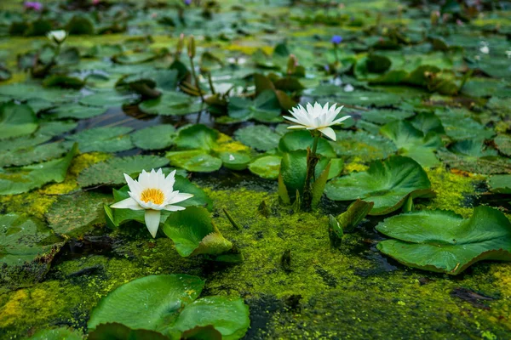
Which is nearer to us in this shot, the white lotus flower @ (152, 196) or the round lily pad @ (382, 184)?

The closer one is the white lotus flower.

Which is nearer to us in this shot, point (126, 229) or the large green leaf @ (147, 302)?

The closer one is the large green leaf @ (147, 302).

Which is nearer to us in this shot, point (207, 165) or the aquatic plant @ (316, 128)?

The closer one is the aquatic plant @ (316, 128).

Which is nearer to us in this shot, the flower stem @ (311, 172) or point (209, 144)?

The closer one is the flower stem @ (311, 172).

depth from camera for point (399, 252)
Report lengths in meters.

1.121 meters.

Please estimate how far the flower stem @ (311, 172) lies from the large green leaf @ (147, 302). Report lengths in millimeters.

I get 386 millimeters.

